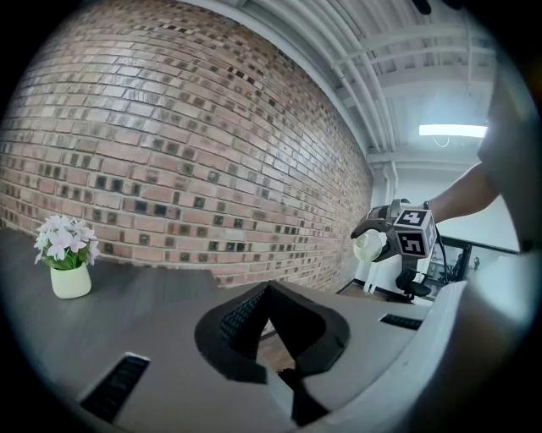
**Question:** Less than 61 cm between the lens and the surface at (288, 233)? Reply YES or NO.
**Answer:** NO

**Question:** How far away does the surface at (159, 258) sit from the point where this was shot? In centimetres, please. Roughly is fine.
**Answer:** Roughly 41 cm.

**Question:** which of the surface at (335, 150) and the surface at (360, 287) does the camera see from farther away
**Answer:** The surface at (360, 287) lies farther out.

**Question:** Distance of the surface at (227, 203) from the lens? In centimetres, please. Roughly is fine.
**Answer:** About 56 cm from the camera.

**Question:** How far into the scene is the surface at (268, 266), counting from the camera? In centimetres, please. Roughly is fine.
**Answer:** Maybe 77 cm.

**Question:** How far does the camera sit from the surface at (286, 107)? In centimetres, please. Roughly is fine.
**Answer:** Approximately 69 cm.

